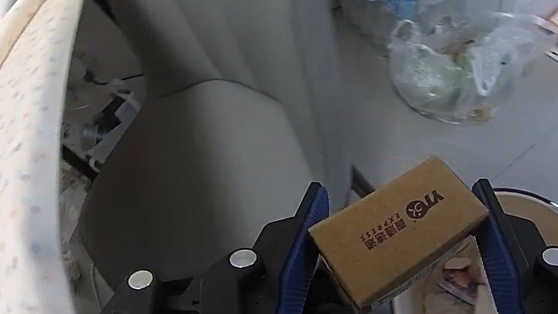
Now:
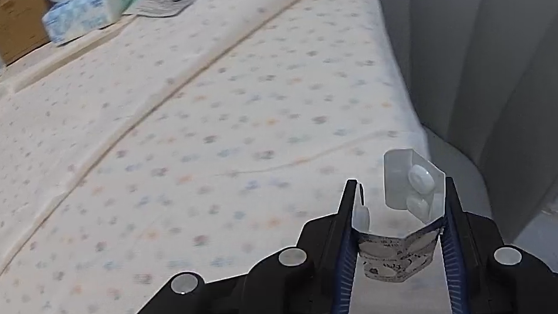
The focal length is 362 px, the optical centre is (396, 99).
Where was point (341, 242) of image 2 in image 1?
on the gripper
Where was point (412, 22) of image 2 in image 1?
out of view
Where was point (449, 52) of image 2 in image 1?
out of view
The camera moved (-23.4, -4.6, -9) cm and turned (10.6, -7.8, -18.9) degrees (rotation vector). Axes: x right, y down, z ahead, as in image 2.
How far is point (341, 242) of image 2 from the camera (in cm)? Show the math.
Match in image 1: it moves with the camera, so can't triangulate
Depth by eye ≈ 8.3 cm
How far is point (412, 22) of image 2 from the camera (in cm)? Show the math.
Match in image 1: out of view, so can't triangulate
Depth by eye ≈ 58.7 cm
